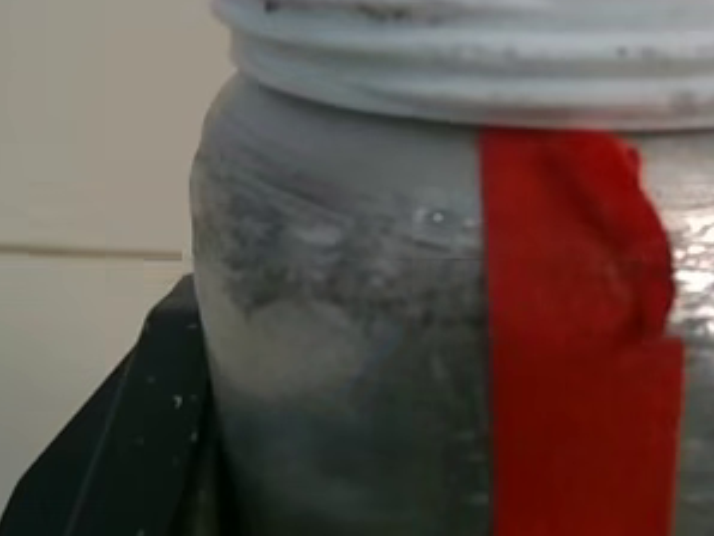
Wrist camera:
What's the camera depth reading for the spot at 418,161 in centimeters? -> 5.5
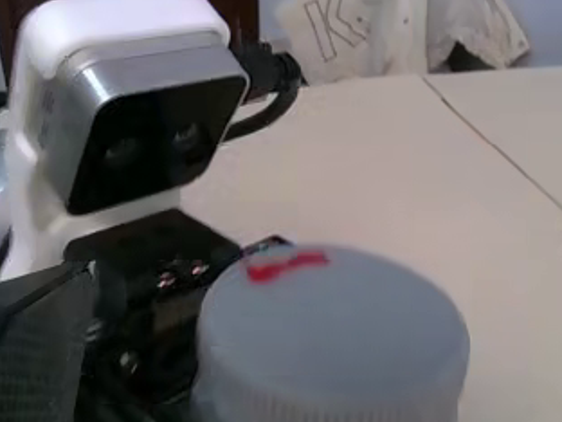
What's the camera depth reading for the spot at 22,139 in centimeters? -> 17.5
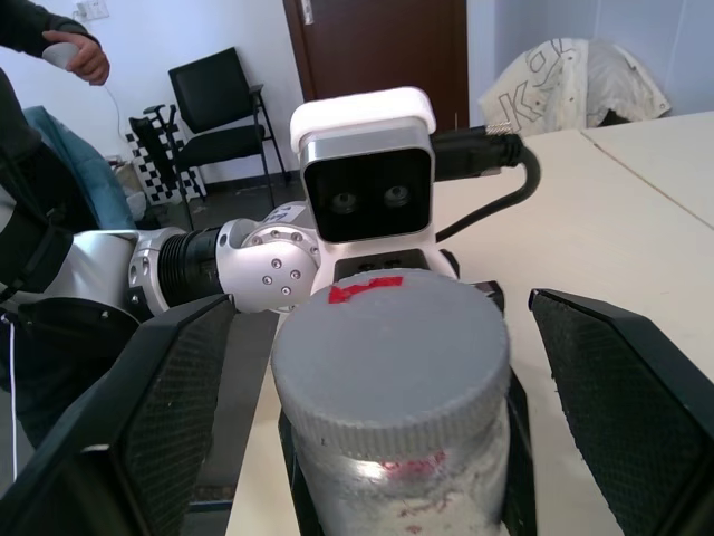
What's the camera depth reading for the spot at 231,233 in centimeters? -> 25.7
